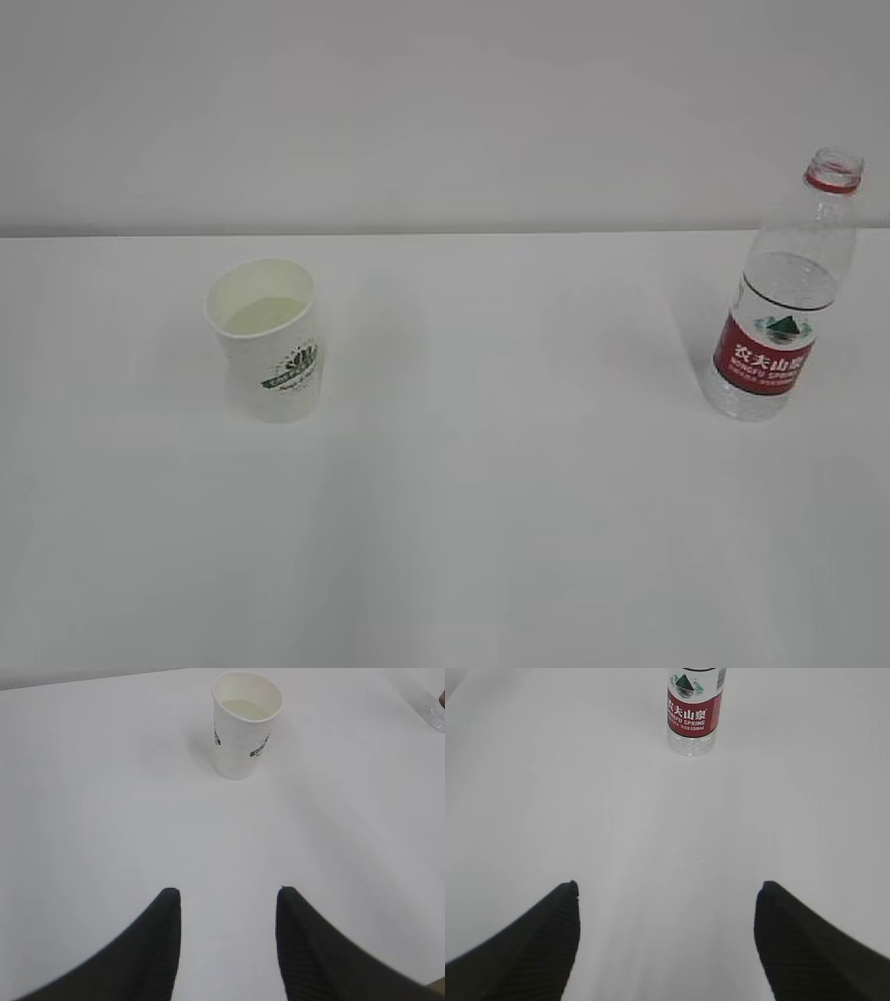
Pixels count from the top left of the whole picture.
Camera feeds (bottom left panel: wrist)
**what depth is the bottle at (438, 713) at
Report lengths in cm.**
57.7 centimeters

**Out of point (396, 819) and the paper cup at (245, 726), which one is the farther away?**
point (396, 819)

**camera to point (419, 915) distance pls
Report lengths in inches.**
15.4 inches

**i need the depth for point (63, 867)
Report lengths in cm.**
38.4 centimeters

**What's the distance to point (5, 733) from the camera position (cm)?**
48.6 centimeters

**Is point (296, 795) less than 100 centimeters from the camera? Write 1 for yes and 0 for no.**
1

